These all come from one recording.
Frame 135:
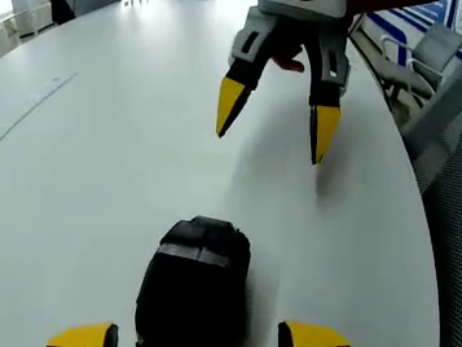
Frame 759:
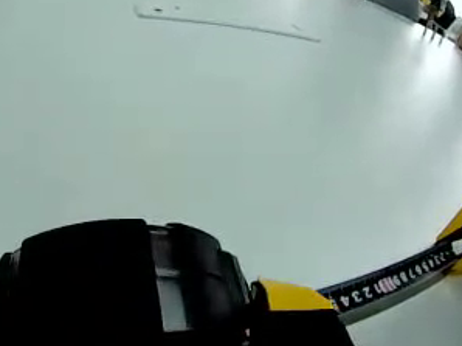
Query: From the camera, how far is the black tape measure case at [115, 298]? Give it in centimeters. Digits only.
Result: 7.1
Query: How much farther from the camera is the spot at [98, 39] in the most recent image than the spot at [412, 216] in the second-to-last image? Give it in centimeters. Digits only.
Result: 7.2
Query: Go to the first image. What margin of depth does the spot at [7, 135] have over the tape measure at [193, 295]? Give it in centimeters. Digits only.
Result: 22.7
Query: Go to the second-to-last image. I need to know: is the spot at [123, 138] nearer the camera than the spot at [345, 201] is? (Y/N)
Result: N
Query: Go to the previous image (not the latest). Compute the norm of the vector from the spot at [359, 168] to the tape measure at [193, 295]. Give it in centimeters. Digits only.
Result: 25.7
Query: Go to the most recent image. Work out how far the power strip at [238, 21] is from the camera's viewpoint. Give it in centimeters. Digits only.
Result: 47.6
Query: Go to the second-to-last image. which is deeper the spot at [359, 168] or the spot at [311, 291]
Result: spot at [359, 168]
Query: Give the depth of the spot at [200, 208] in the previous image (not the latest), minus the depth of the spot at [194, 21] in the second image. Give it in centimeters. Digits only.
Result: -18.5
